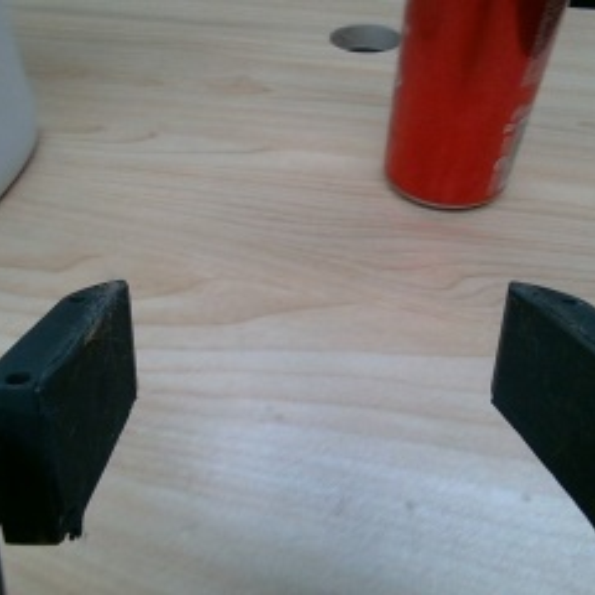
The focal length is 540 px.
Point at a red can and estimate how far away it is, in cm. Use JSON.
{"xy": [479, 43], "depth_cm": 18.5}
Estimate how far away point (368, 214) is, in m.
0.24
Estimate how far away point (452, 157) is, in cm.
21.7
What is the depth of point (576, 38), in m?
0.36
